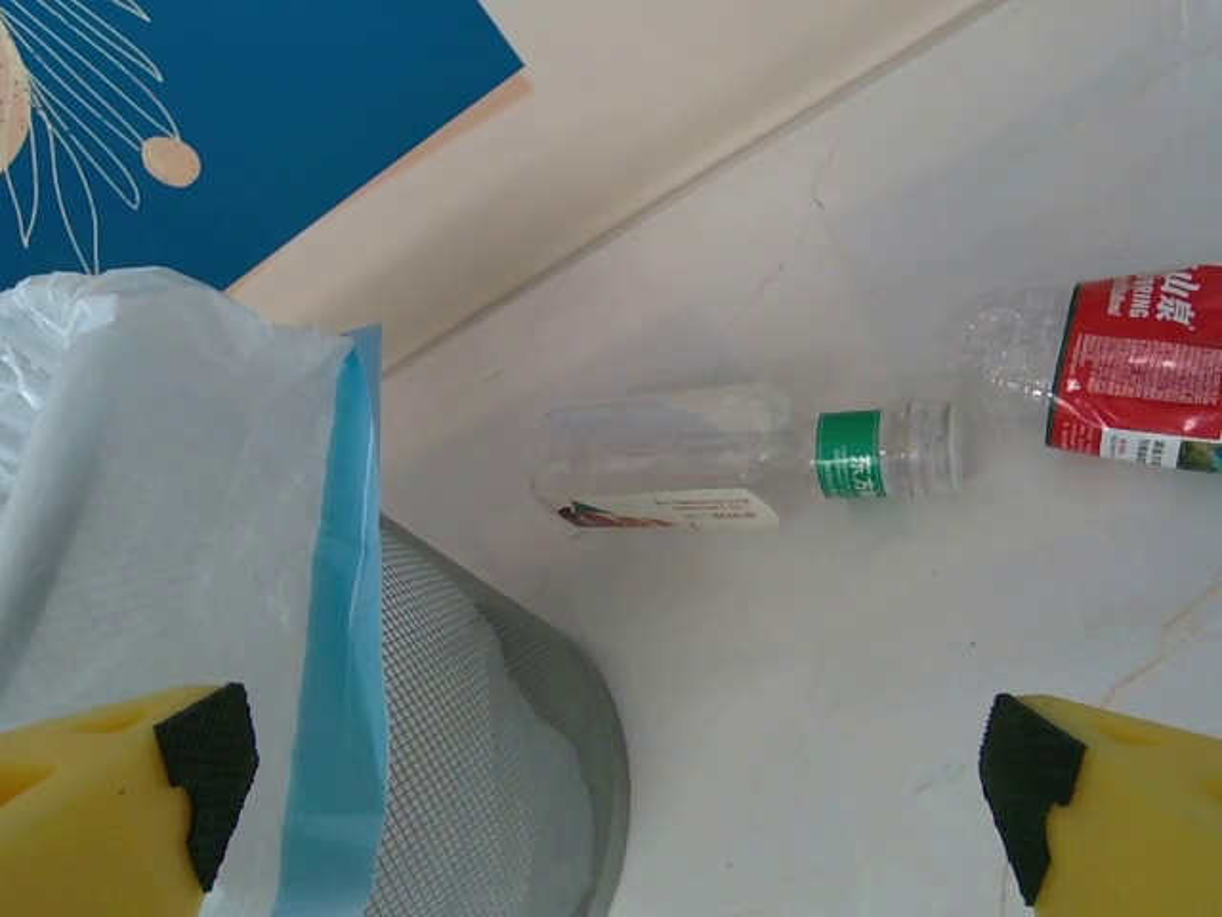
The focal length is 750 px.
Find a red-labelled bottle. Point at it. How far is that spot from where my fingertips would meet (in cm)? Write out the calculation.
Where the fingertips would meet: at (618, 727), depth ~ 9.4 cm
Red-labelled bottle: at (1127, 363), depth ~ 28.1 cm
Forward = object depth - fingertip depth = 28.1 - 9.4 = 18.7 cm
Right of the fingertips ~ 19.6 cm
Down from the fingertips ~ -6.9 cm
Distance = sqrt(forward**2 + right**2 + down**2) = sqrt(18.7**2 + 19.6**2 + (-6.9)**2) = 28.0 cm
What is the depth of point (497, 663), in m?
0.308
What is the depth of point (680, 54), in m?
0.491
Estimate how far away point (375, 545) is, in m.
0.206
